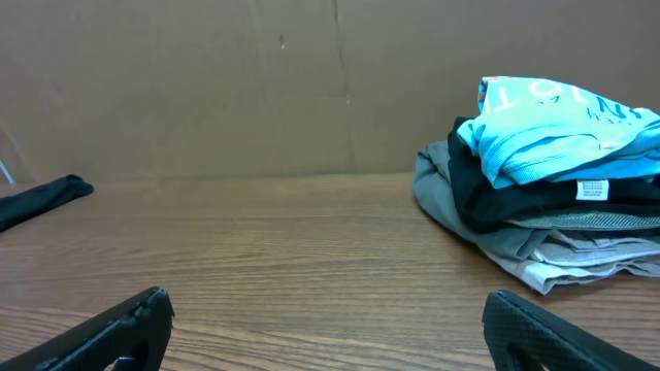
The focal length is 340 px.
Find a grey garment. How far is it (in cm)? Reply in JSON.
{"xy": [514, 242], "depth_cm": 32.6}
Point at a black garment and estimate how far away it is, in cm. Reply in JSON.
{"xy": [26, 205], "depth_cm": 64.5}
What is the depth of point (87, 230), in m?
0.57
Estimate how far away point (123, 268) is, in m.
0.45
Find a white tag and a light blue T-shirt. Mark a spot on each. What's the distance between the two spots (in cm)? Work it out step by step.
White tag: pixel (592, 189), depth ≈ 29.8 cm
Light blue T-shirt: pixel (551, 133), depth ≈ 32.0 cm
Gap across the image ≈ 5.8 cm
Depth gap = 32.0 − 29.8 = 2.2 cm
Straight-line distance = √(gap across the image² + depth gap²) = √(5.8² + 2.2²) = 6.2 cm
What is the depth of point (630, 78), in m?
0.51
